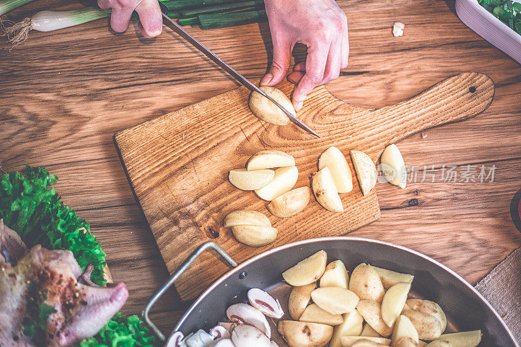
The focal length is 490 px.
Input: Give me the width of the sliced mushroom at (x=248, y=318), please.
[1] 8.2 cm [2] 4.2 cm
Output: [2] 4.2 cm
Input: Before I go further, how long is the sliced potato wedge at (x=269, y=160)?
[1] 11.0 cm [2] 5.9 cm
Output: [2] 5.9 cm
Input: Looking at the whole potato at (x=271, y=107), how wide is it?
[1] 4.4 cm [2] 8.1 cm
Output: [1] 4.4 cm
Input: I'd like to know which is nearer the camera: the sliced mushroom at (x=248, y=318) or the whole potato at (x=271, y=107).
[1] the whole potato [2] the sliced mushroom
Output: [2] the sliced mushroom
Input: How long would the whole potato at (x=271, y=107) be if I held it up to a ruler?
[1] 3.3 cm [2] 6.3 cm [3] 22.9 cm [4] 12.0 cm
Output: [2] 6.3 cm
